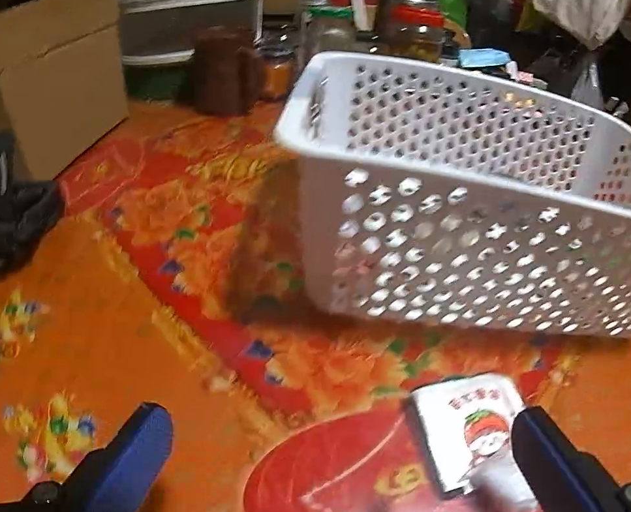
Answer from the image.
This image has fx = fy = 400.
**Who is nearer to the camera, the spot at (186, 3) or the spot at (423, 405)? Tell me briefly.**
The spot at (423, 405).

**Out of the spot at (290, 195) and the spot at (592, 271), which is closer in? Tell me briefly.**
It's the spot at (592, 271).

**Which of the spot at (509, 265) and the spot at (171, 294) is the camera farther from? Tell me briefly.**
The spot at (171, 294) is further away.

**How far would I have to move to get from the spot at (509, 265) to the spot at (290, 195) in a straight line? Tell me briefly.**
They're about 22.1cm apart.

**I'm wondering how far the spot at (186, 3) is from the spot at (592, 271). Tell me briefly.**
Roughly 56.7cm.

